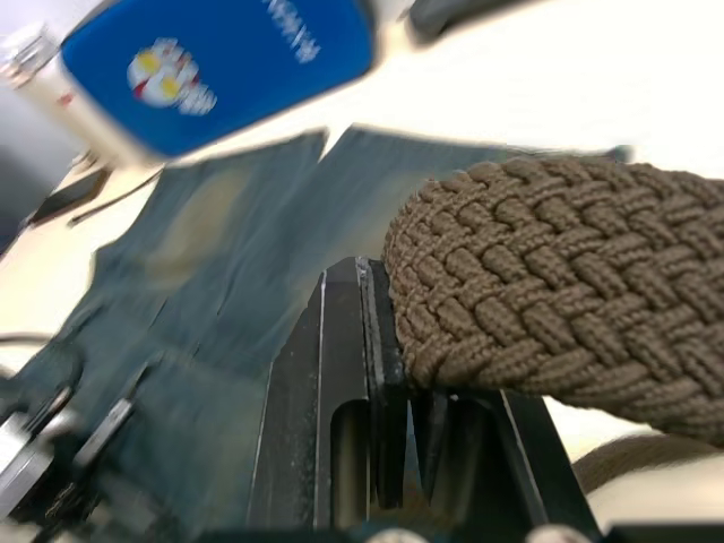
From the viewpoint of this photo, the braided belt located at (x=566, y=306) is 5.6 centimeters away.
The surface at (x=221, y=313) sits 37.7 centimeters from the camera.
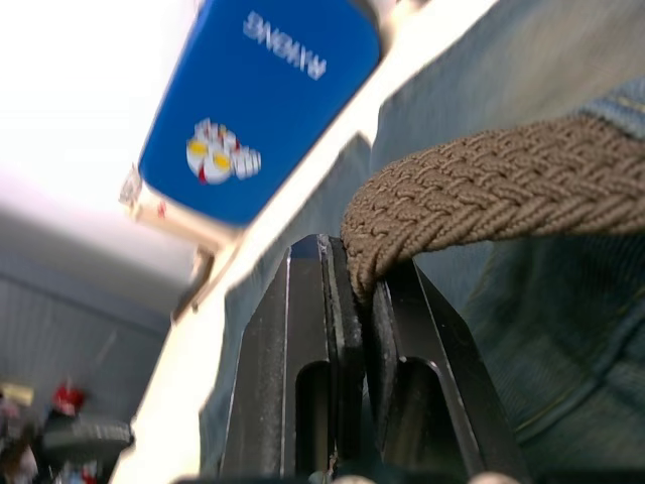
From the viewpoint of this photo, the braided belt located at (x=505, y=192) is 6.3 centimeters away.
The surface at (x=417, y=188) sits 7.0 centimeters from the camera.
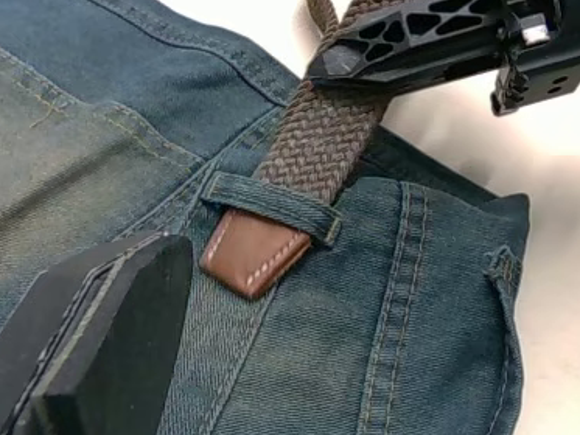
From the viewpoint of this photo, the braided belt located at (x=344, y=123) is 23.8 centimeters away.
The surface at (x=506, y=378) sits 21.4 centimeters from the camera.
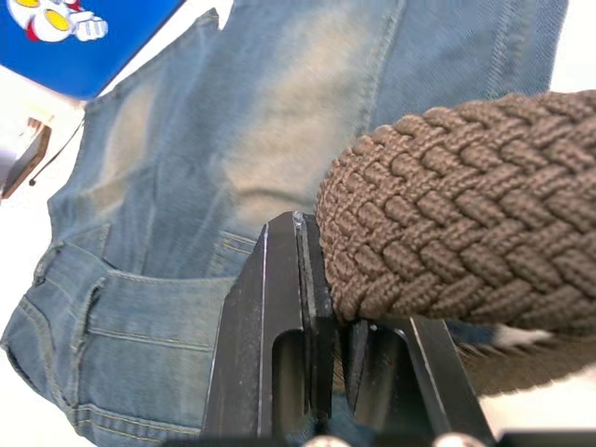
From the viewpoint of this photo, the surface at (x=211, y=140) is 30.4 centimeters away.
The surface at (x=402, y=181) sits 6.1 centimeters from the camera.
